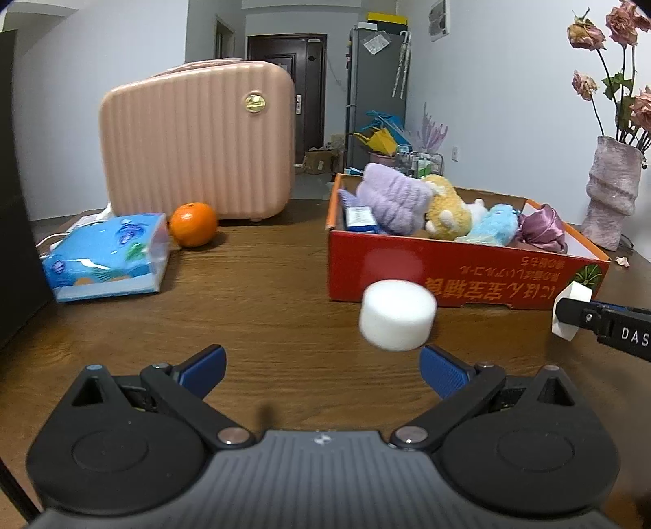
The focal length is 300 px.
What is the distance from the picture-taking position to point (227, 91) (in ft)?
1.084

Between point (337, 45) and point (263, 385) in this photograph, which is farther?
point (337, 45)

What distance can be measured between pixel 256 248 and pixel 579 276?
15.03 inches

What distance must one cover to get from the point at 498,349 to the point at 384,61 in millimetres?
2981

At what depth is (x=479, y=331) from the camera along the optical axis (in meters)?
0.245

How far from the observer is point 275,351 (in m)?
0.223

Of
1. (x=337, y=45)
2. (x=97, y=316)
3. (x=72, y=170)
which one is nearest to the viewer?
(x=97, y=316)

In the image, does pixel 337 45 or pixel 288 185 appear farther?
pixel 337 45

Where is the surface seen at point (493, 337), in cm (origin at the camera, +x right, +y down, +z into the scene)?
(15.0, 5.8, 23.7)

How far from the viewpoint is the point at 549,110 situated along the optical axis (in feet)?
2.564

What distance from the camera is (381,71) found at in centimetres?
239.1

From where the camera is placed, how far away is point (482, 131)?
131.1 cm

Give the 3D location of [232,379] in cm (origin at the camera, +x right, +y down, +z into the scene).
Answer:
(-6.4, 7.5, 19.6)

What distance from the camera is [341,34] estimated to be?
3.440 metres

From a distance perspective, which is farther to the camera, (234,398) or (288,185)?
(288,185)

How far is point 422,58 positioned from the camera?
1.996m

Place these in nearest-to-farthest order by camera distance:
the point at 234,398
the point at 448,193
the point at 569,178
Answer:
the point at 234,398, the point at 448,193, the point at 569,178

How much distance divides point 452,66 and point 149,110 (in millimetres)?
1938

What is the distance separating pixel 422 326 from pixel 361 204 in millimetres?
154

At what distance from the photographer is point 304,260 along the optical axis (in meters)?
0.349

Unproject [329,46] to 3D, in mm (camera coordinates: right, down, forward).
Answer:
(83, -3287, 3553)

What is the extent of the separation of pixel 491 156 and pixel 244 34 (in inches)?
159.83

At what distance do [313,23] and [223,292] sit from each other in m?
4.729
